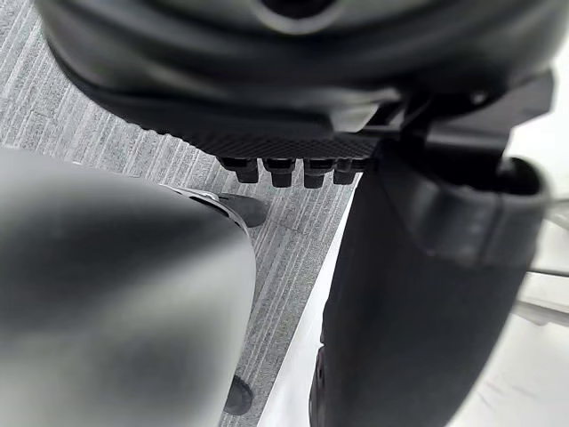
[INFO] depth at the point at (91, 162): 0.566 m
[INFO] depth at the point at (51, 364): 0.104 m
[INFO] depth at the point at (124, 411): 0.091 m
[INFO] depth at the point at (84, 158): 0.565 m
